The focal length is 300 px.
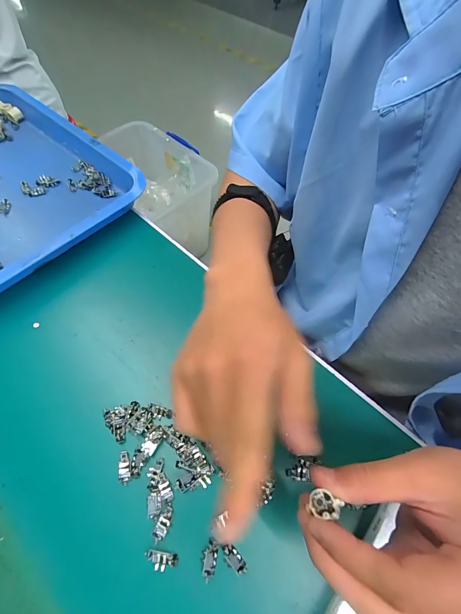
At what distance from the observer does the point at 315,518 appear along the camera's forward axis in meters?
0.157

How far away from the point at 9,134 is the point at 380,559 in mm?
732

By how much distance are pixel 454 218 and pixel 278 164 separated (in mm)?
189

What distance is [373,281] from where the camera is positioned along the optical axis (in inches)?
9.48

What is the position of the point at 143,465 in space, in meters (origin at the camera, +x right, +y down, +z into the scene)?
(-0.081, 0.147, 0.274)

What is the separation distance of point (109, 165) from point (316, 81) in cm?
33.0

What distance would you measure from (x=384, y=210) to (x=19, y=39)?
3.853 feet

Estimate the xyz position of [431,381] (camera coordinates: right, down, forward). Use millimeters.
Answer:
(186, 69, 273)

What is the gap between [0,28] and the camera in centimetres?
78.5

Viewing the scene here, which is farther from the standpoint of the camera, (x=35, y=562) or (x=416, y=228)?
(x=35, y=562)

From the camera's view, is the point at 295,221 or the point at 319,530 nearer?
the point at 319,530

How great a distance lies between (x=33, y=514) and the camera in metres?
0.255

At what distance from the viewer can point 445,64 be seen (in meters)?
0.159

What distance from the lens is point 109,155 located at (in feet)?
1.449

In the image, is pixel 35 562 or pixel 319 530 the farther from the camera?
pixel 35 562

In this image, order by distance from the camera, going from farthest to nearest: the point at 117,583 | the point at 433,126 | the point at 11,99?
the point at 11,99
the point at 117,583
the point at 433,126

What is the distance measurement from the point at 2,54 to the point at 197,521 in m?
1.200

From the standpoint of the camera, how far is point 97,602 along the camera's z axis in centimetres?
22.8

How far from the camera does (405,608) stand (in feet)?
0.417

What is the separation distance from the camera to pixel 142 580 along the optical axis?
23.4 cm

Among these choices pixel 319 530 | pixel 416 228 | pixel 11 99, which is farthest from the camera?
pixel 11 99

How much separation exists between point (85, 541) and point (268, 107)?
446 mm

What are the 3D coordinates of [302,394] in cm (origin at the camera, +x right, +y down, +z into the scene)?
(4.3, 5.2, 17.6)
